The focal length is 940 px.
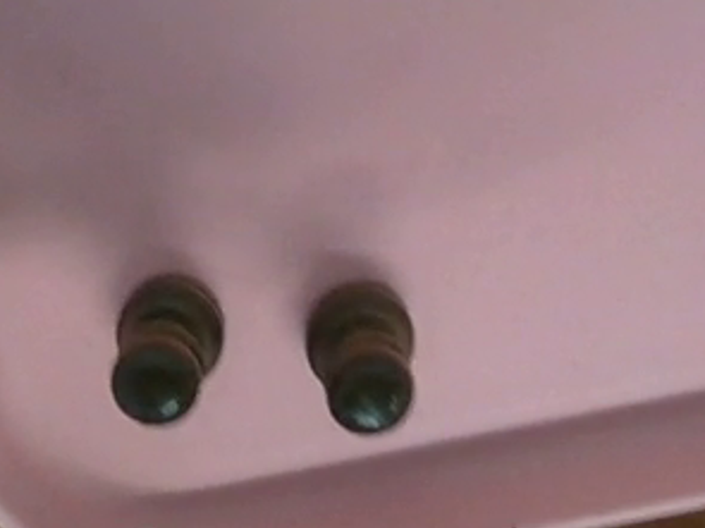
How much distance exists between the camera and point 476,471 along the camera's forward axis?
141 mm

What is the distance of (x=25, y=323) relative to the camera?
0.134 m

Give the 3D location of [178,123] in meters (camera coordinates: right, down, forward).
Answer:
(-0.024, -0.020, 0.129)

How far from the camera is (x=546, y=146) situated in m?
0.135

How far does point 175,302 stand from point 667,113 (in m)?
0.075

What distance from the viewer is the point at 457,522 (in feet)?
0.446

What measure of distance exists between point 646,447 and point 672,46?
5.9cm

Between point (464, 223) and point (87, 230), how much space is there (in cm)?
5.4

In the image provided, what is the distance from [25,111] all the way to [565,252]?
8.0 cm

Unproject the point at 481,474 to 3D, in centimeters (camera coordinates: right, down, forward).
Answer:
(1.9, 3.1, 14.1)

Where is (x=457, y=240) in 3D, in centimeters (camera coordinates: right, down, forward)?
(1.5, -0.3, 13.6)

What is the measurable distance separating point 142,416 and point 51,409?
0.105ft

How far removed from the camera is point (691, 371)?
14.5 centimetres

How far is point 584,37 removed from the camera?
0.432 feet

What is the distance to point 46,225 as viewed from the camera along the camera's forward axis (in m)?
0.131

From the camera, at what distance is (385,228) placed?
135mm

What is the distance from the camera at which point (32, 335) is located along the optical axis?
0.440ft

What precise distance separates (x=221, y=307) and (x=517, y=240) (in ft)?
0.145
